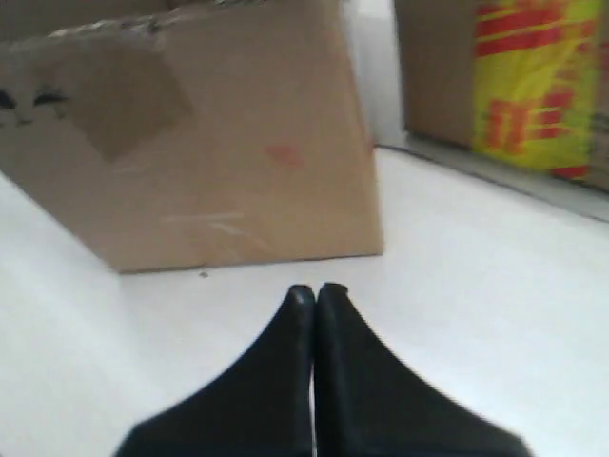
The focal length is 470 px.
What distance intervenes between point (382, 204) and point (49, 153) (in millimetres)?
223

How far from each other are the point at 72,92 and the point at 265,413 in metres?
0.216

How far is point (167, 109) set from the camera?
0.232 meters

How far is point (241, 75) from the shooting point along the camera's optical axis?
0.699 ft

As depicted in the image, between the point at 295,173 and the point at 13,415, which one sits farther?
the point at 13,415

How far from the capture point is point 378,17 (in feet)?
1.640

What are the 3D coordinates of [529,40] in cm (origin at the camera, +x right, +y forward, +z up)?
(13.1, 27.5, 9.9)

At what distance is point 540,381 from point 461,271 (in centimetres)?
7.7

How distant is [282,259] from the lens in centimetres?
33.7

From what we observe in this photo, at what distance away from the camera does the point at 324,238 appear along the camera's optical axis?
0.314 meters

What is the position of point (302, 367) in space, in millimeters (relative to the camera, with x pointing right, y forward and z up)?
(0, 77, -26)

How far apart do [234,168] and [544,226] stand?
210 mm

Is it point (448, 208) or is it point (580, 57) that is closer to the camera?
point (580, 57)

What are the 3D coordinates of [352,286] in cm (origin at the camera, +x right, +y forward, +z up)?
(3.3, 31.8, -5.1)

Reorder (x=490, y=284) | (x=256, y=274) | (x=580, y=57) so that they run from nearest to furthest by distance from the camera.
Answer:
(x=580, y=57) → (x=490, y=284) → (x=256, y=274)

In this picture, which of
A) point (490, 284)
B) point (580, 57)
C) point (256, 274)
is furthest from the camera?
point (256, 274)

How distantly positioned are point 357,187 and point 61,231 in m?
0.280

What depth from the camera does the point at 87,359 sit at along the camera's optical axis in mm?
326

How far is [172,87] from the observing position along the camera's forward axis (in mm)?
221

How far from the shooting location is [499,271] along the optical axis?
0.994ft

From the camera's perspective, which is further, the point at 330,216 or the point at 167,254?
the point at 167,254

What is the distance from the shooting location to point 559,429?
0.798 ft

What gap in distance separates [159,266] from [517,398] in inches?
9.90
